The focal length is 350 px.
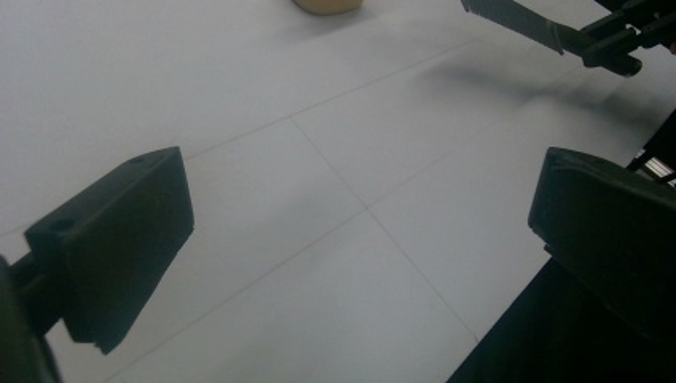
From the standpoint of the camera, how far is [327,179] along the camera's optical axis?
24.3cm

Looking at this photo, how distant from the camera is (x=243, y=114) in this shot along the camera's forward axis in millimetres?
255

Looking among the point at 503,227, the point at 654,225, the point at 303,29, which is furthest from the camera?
the point at 303,29

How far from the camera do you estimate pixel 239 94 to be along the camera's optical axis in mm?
263

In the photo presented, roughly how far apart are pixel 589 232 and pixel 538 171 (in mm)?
258

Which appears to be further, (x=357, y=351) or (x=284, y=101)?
(x=284, y=101)

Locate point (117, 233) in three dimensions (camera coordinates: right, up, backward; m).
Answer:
(-0.040, -0.008, -0.063)

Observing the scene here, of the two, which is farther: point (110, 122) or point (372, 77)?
point (372, 77)

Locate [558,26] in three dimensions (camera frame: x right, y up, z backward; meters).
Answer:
(0.201, 0.151, -0.312)

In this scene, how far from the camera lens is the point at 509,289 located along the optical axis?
0.233 metres

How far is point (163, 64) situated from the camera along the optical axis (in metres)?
0.261

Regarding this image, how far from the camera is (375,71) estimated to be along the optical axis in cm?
31.7

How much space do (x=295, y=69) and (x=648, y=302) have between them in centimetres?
27.7

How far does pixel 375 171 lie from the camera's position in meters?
0.257

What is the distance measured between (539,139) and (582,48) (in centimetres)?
9.8

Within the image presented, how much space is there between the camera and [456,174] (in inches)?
10.80

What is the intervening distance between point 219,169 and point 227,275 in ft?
0.233
